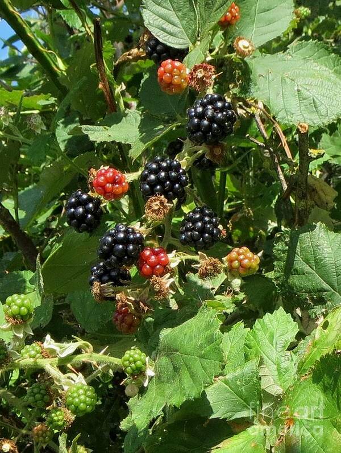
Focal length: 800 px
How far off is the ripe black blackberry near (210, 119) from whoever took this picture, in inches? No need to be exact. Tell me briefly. 14 inches from the camera.
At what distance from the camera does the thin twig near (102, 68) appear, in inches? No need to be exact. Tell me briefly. I'd say 16 inches.
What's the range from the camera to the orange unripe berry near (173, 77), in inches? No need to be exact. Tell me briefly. Estimated at 15 inches.
